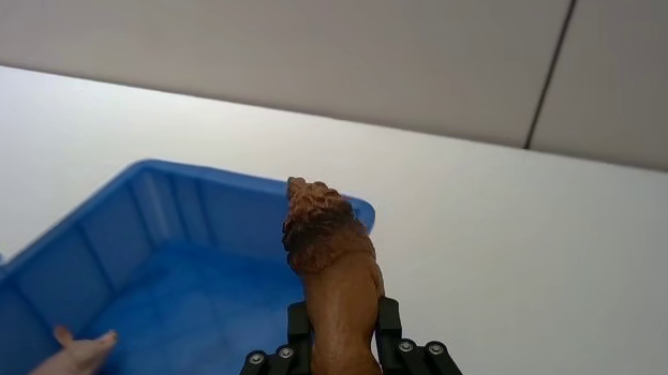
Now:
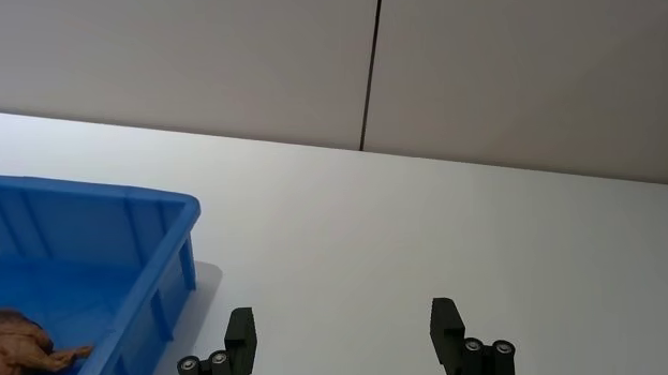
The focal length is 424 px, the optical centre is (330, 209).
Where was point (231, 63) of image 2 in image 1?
[390, 47]
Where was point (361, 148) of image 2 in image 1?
[529, 144]
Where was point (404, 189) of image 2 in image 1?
[588, 200]
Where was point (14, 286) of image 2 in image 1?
[183, 273]
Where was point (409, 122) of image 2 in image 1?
[595, 119]
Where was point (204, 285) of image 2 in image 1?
hidden
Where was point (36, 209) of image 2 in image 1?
[208, 199]
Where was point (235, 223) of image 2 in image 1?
[393, 226]
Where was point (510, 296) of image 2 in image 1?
out of view
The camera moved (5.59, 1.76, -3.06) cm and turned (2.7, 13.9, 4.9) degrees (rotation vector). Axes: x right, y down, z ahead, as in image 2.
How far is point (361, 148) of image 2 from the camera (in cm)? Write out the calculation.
Match in image 1: (529, 144)
Lens distortion: small
Corrected for the turn = (529, 144) rotated by (-2.7, -13.9, -4.9) degrees = (409, 157)
Shift in x = 409 - 361 = 48 px
Pixels from centre = 409 - 330 = 79 px
Depth = (focal length * move right - pixels from centre * move ahead) / shift = (424 * 5.59 - 79 * (-3.06)) / 48 = (2370.16 - (-241.74)) / 48 = 2611.9 / 48 = 54.4 cm
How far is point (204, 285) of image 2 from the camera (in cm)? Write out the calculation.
Match in image 1: hidden, so can't triangulate
Estimated depth ≈ 32.6 cm
